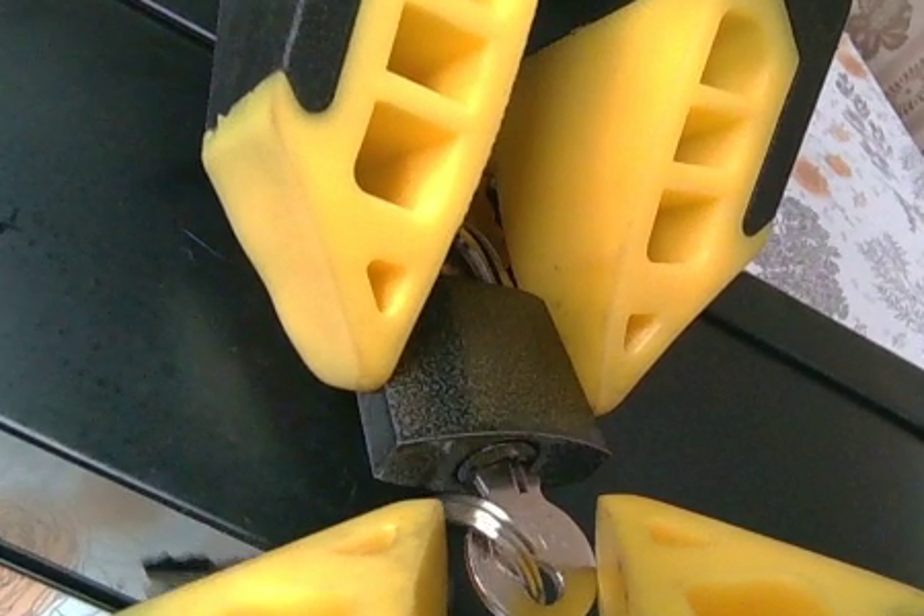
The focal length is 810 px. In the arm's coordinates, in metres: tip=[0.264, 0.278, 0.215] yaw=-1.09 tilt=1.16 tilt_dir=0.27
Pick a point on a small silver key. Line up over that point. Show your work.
Small silver key: at (526, 549)
Going straight down, the gripper lands at: (521, 534)
Error right in the image ≈ 0.000 m
Error up in the image ≈ -0.001 m
Image right, in the arm's axes = (cos(yaw), sin(yaw)) = (cos(-1.09), sin(-1.09)) = (0.462, -0.887)
Image up, in the arm's axes = (-sin(yaw), cos(yaw)) = (0.887, 0.462)
Move = error right × image right + error up × image up = 0.000 × (0.462, -0.887) + (-0.001) × (0.887, 0.462) = (-0.001, 0.000) m
New position = tip + move = (0.264, 0.278) + (-0.001, 0.000) = (0.263, 0.278) m
Distance to move = √((-0.001)² + 0.000²) = 0.001 m
Lined up before moving (within 0.02 m)? 0.001 < 0.02, so yes
